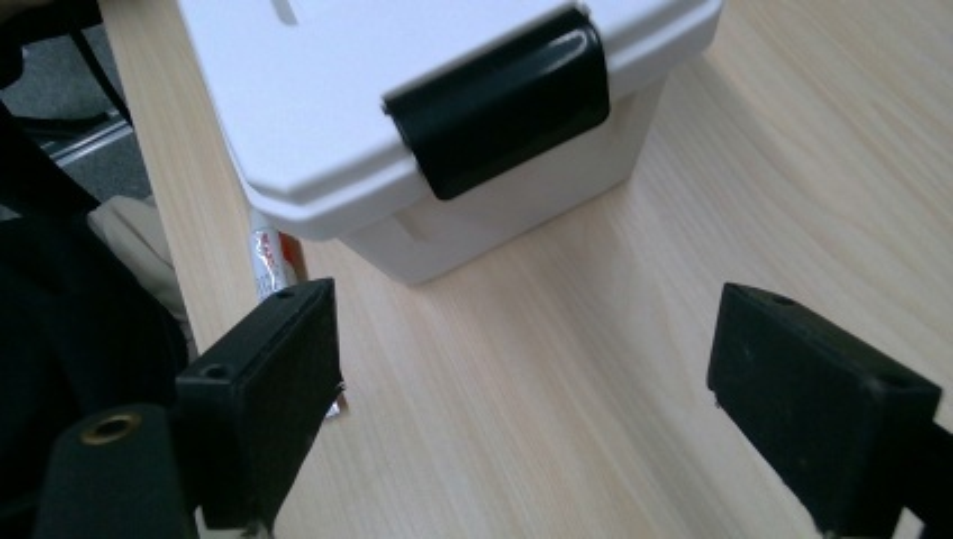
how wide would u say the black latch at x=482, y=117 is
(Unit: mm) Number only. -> 35
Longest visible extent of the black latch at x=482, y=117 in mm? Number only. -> 65
